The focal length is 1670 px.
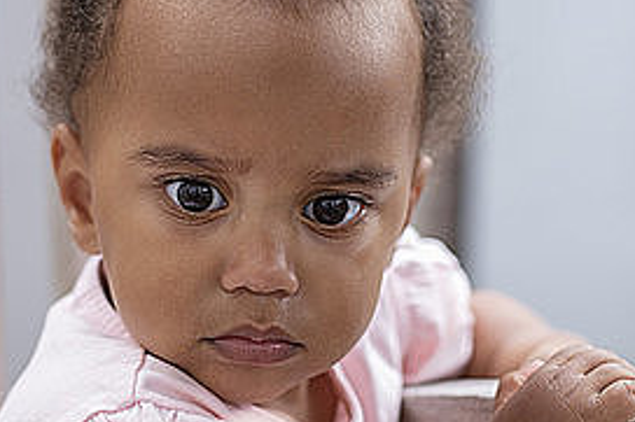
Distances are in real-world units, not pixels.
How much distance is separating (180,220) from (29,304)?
163cm

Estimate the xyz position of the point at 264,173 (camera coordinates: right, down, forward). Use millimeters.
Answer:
(-22, -16, 708)

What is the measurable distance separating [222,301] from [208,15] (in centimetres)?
13

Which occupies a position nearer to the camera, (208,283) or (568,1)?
(208,283)

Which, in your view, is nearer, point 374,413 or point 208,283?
point 208,283

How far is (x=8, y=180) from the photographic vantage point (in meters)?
2.27

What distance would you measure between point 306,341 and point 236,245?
0.21 feet

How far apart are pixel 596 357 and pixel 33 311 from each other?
5.53ft

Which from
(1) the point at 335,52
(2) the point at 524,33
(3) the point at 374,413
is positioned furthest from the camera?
(2) the point at 524,33

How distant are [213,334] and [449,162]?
5.19ft

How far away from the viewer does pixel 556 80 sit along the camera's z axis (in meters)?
2.34

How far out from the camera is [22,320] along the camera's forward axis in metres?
2.31

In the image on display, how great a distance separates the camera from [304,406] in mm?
900

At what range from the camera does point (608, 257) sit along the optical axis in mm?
2423

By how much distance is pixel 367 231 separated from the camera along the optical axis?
30.0 inches

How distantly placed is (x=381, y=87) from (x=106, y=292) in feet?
0.66

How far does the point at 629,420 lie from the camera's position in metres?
0.66

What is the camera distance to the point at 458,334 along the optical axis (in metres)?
0.99

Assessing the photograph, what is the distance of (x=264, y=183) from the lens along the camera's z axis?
2.33ft

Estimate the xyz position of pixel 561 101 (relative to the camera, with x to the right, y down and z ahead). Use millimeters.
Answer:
(341, -153, 2349)

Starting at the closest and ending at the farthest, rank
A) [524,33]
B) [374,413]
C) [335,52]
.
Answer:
[335,52] → [374,413] → [524,33]

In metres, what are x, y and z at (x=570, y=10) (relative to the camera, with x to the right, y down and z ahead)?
(0.35, -0.28, 2.33)

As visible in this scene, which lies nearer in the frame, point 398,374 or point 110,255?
point 110,255
